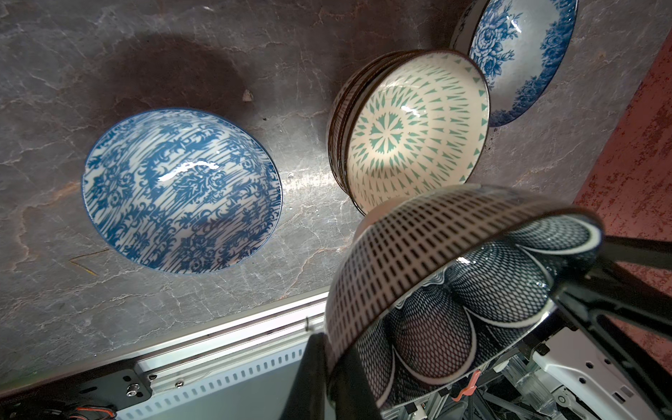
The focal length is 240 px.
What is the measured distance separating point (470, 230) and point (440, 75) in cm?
14.3

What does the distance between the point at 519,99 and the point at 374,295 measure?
0.916 feet

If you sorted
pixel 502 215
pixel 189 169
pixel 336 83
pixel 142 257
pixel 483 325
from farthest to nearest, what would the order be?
pixel 336 83 > pixel 189 169 > pixel 142 257 > pixel 483 325 > pixel 502 215

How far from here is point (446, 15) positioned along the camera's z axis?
226 mm

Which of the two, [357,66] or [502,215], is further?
[357,66]

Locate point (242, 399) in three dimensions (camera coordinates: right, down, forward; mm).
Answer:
(-150, 284, 386)

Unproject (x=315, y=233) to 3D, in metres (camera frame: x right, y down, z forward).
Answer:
(-0.025, 0.026, 0.289)

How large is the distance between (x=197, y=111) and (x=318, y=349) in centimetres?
13.6

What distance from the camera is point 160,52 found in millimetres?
162

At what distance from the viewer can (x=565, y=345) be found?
293mm

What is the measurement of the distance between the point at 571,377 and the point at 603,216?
1.316ft

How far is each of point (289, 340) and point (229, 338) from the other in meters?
0.087

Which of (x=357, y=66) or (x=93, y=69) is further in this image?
(x=357, y=66)

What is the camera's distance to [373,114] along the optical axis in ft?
0.649

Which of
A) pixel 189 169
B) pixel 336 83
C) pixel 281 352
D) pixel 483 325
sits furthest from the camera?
pixel 281 352

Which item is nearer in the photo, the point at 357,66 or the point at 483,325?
the point at 483,325

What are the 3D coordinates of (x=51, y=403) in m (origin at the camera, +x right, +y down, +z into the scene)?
(-0.303, 0.192, 0.250)

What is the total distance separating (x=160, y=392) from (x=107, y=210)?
0.271 meters

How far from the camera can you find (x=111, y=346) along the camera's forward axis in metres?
0.255

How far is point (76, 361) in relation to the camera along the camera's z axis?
0.810ft

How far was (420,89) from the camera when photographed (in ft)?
0.623

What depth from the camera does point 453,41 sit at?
21.1 centimetres

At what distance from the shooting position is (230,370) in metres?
0.343
